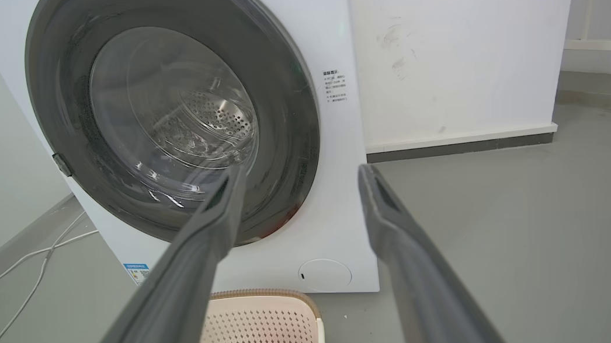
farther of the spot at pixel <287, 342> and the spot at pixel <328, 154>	spot at pixel <287, 342>
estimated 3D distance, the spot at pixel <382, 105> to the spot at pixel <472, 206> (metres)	0.43
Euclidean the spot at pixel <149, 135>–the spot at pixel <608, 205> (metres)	1.14
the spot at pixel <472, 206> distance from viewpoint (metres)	0.86
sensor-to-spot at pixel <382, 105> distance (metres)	1.03
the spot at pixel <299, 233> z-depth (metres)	0.58
